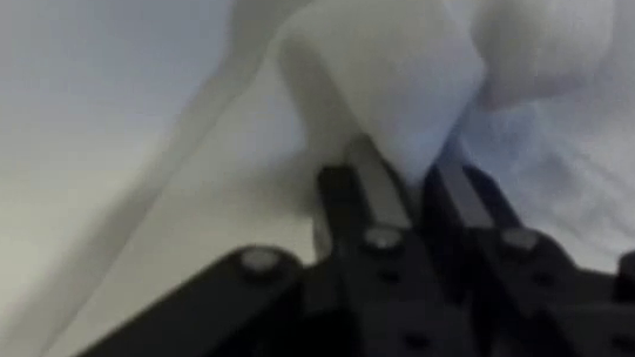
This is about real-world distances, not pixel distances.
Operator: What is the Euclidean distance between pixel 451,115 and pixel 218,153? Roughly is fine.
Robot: 2 in
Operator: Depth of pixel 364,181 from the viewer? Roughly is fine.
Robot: 6 in
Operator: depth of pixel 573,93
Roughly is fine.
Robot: 7 in
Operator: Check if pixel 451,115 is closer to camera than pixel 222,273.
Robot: no
